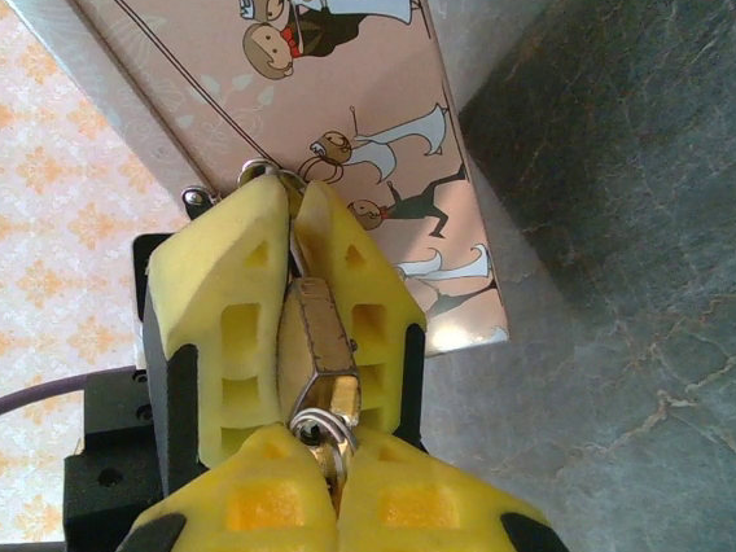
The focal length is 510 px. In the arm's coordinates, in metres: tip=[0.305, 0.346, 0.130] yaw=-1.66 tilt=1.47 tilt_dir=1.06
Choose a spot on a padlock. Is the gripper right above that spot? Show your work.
Padlock: at (316, 342)
Going straight down, the gripper lands: right of the picture
Gap right in the picture ≈ 0.005 m, ignoring height (the point only appears left of the landing spot because of the viewpoint)
Gap up in the picture ≈ 0.023 m
Picture right, in the arm's axes = (cos(yaw), sin(yaw)) = (cos(-1.66), sin(-1.66)) = (-0.089, -0.996)
Picture up, in the arm's axes = (-sin(yaw), cos(yaw)) = (0.996, -0.089)
Move = gap right · picture right + gap up · picture up = 0.005 · (-0.089, -0.996) + 0.023 · (0.996, -0.089) = (0.022, -0.007) m
Target = tip + move = (0.305, 0.346) + (0.022, -0.007) = (0.327, 0.339) m
Length of the move = √(0.022² + (-0.007)²) = 0.023 m
Lined up (within 0.02 m)? 0.023 ≥ 0.02, so no
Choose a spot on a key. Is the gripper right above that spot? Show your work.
Key: at (331, 437)
Going straight down, the gripper lands: right of the picture
Gap right in the picture ≈ 0.009 m, ignoring height (the point only appears left of the landing spot because of the viewpoint)
Gap up in the picture ≈ 0.007 m
Picture right, in the arm's axes = (cos(yaw), sin(yaw)) = (cos(-1.66), sin(-1.66)) = (-0.089, -0.996)
Picture up, in the arm's axes = (-sin(yaw), cos(yaw)) = (0.996, -0.089)
Move = gap right · picture right + gap up · picture up = 0.009 · (-0.089, -0.996) + 0.007 · (0.996, -0.089) = (0.006, -0.010) m
Target = tip + move = (0.305, 0.346) + (0.006, -0.010) = (0.311, 0.336) m
Length of the move = √(0.006² + (-0.010)²) = 0.012 m
Lined up (within 0.02 m)? 0.012 < 0.02, so yes
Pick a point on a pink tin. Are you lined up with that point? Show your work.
Pink tin: at (349, 115)
Going straight down, the gripper lands: right of the picture
Gap right in the picture ≈ -0.028 m
Gap up in the picture ≈ 0.070 m
Picture right, in the arm's axes = (cos(yaw), sin(yaw)) = (cos(-1.66), sin(-1.66)) = (-0.089, -0.996)
Picture up, in the arm's axes = (-sin(yaw), cos(yaw)) = (0.996, -0.089)
Move = gap right · picture right + gap up · picture up = -0.028 · (-0.089, -0.996) + 0.070 · (0.996, -0.089) = (0.072, 0.022) m
Target = tip + move = (0.305, 0.346) + (0.072, 0.022) = (0.377, 0.368) m
Length of the move = √(0.072² + 0.022²) = 0.075 m
Lined up (within 0.02 m)? 0.075 ≥ 0.02, so no
